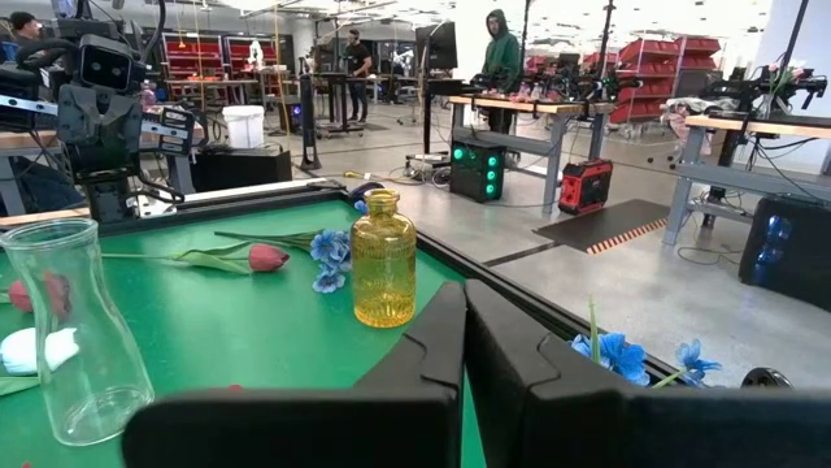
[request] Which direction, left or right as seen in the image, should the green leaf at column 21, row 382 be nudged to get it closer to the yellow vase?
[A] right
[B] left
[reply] A
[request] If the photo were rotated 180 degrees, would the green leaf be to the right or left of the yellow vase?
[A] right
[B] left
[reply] A
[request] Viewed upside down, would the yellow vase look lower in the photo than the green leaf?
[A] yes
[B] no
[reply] A
